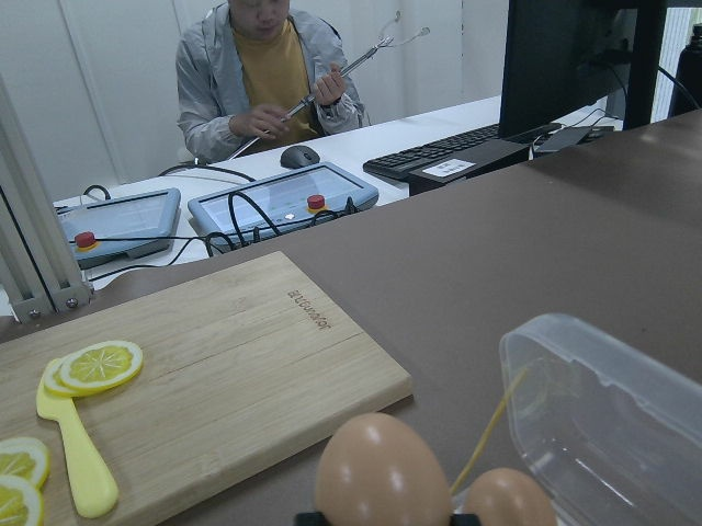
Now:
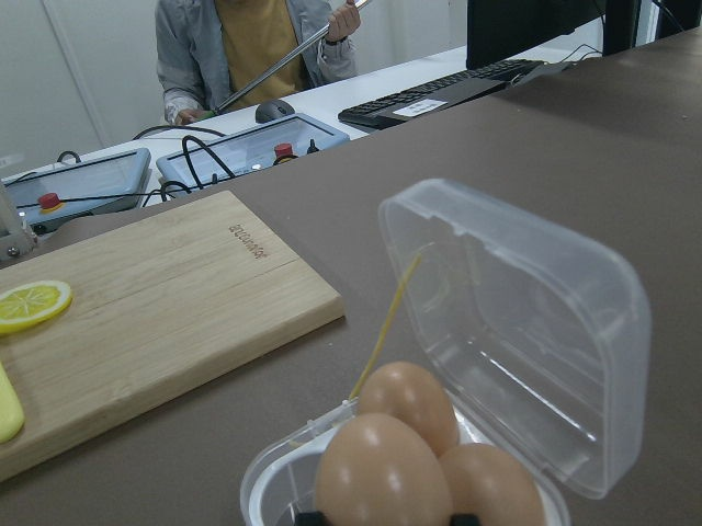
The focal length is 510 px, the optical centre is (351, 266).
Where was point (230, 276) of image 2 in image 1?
[298, 347]
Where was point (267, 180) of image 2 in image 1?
[313, 240]
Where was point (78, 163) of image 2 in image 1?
[108, 200]
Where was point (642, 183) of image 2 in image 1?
[681, 270]
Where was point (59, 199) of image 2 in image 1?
[95, 239]
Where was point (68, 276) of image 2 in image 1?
[135, 335]
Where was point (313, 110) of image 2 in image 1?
[337, 158]
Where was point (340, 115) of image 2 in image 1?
[365, 166]
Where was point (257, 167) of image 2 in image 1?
[290, 216]
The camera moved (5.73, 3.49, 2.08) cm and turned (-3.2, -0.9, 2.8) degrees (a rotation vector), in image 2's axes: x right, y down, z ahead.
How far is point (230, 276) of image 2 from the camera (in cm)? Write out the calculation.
In image 1: (298, 347)
Lens distortion: small
With the camera's turn undone = (298, 347) rotated by (3.2, 0.9, -2.8) degrees = (310, 320)
Shift in x = 310 - 230 = 80 px
Pixels from centre = 310 - 351 = -41 px
Depth = (focal length × move right - pixels from centre × move ahead) / shift = (510 × 5.73 - (-41) × 2.08) / 80 = (2922.3 - (-85.28)) / 80 = 3007.58 / 80 = 37.6 cm
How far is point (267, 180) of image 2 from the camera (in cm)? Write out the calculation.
In image 1: (313, 240)
Lens distortion: small
With the camera's turn undone = (313, 240) rotated by (3.2, 0.9, -2.8) degrees = (319, 213)
Shift in x = 319 - 267 = 52 px
Pixels from centre = 319 - 351 = -32 px
Depth = (focal length × move right - pixels from centre × move ahead) / shift = (510 × 5.73 - (-32) × 2.08) / 52 = (2922.3 - (-66.56)) / 52 = 2988.86 / 52 = 57.5 cm
